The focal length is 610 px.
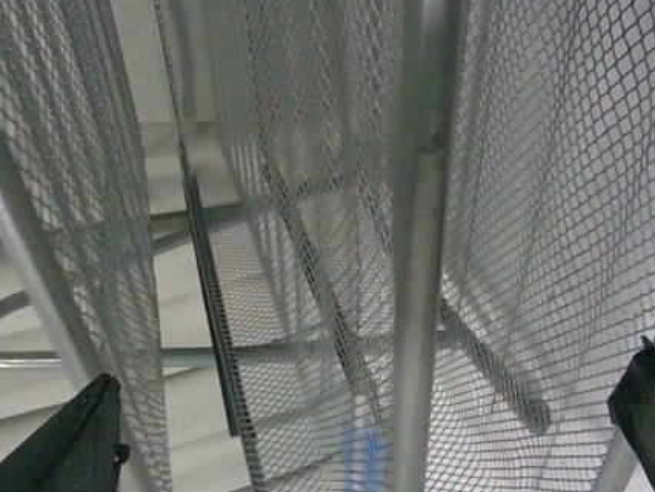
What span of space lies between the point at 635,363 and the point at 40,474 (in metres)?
0.089

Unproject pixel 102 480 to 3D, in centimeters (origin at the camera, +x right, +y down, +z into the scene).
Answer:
(-3.4, 3.5, 9.0)

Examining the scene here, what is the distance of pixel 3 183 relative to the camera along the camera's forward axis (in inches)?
3.31

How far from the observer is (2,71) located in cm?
9.0

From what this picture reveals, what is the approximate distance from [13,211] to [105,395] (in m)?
0.031

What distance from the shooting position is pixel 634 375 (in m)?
0.100

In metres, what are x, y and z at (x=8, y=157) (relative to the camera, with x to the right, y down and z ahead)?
(-0.046, -0.013, 0.085)

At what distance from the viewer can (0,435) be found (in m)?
0.517

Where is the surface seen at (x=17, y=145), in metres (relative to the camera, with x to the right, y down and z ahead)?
(-0.047, -0.015, 0.089)

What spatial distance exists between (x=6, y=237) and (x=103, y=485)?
4.0cm

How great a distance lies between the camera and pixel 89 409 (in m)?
0.086

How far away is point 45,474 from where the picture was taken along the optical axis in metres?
0.074

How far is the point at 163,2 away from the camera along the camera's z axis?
1.194 feet

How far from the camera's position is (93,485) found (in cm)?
8.7

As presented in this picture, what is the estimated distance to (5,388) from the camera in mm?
488
